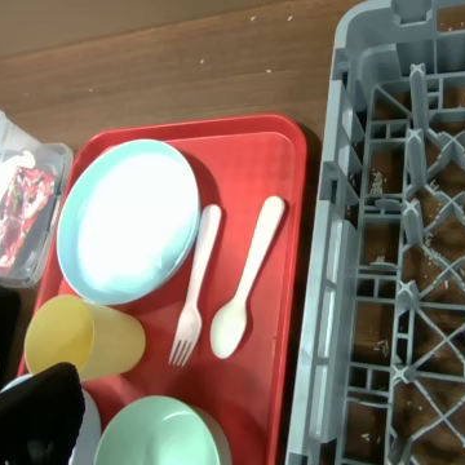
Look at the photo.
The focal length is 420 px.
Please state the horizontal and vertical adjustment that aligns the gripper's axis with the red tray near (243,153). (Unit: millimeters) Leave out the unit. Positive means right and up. -42, -36
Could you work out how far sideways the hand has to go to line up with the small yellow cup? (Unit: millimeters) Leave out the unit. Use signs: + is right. -172
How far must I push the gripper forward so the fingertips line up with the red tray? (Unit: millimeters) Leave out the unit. 361
